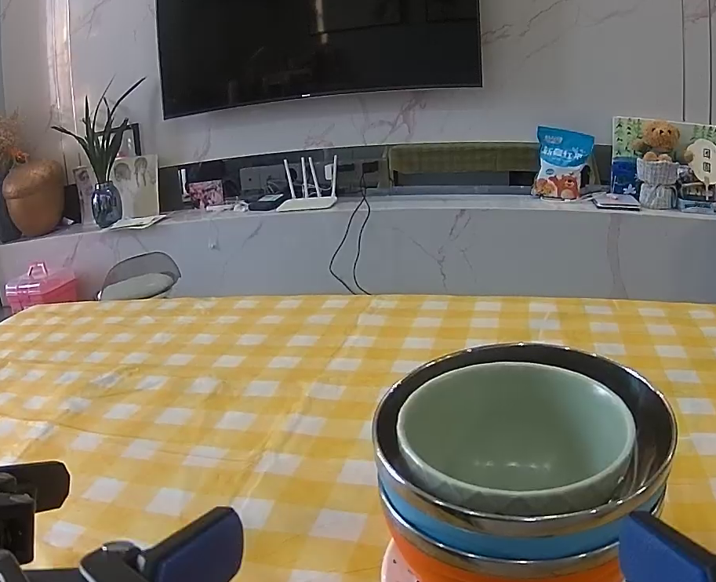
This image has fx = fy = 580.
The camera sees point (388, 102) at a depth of 206.9 cm.
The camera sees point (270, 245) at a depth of 207.8 cm.
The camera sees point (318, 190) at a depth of 218.2 cm.
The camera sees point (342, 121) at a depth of 214.0 cm.
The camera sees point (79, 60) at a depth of 235.2 cm.
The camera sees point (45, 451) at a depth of 45.9 cm.
